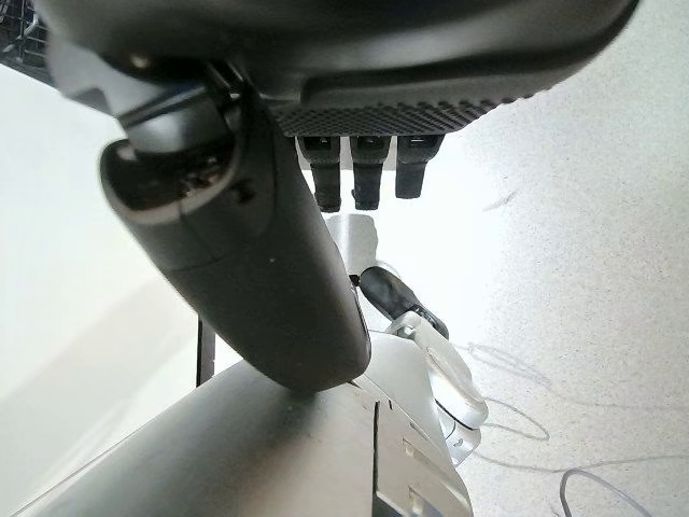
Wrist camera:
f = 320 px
Estimate depth: point (84, 326). Use meters.

0.396 meters

Estimate depth: point (69, 376). Use meters.

0.377 meters

Estimate depth: point (674, 18). Use meters.

0.577 meters

Estimate depth: point (132, 376). Use meters.

0.473 meters

Estimate depth: point (507, 417). Use meters.

0.647 meters

